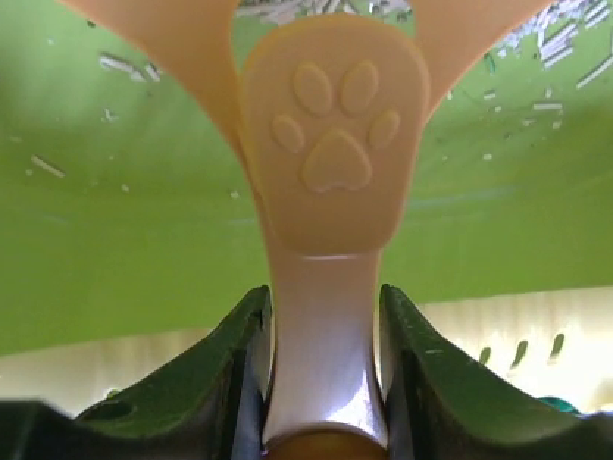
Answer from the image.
The spot at pixel [388, 190] lies at roughly ten centimetres from the camera.
In camera coordinates, the peach scoop near [334, 135] has a depth of nine centimetres.
The range from the camera to the spot at pixel [504, 71] is eighteen centimetres.
The spot at pixel [588, 105] and the peach scoop near [334, 135] sit about fifteen centimetres from each other.
The actual distance between the spot at pixel [388, 190] and the spot at pixel [504, 71] is close to eleven centimetres.
From where the picture was taken, the spot at pixel [588, 105] is about twenty centimetres away.
